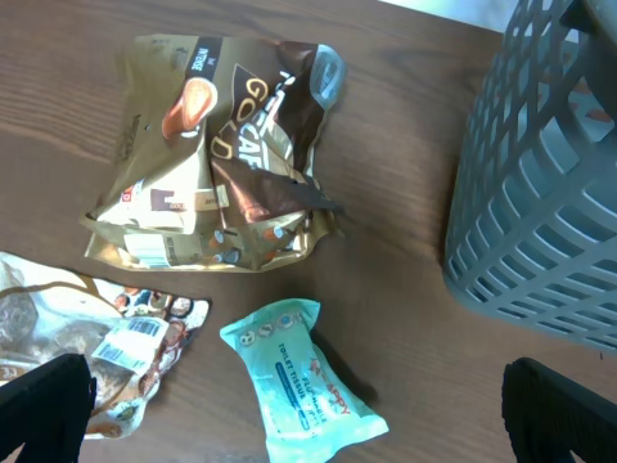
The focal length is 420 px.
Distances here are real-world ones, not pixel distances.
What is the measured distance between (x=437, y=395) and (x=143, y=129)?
0.33 m

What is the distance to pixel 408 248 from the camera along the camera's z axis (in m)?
0.39

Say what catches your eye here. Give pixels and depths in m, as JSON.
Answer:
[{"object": "teal tissue pack", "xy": [302, 378], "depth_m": 0.288}]

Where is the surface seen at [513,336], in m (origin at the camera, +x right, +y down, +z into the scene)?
(0.177, 0.090, 0.363)

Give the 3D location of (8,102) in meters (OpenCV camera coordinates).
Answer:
(-0.319, -0.137, 0.431)

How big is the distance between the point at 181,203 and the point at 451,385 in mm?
257

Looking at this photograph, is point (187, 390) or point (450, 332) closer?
point (187, 390)

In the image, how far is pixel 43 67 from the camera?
45.7 centimetres

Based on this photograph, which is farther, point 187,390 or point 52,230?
point 52,230

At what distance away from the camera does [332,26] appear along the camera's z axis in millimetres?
522

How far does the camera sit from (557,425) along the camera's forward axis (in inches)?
3.01

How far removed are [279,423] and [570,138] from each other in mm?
237

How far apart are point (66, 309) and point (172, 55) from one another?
0.758 ft

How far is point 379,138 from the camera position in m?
0.45

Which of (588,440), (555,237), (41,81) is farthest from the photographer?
(41,81)

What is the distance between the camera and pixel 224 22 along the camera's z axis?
511 mm

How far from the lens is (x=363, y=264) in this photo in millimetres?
382

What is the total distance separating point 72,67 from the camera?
46.0 centimetres
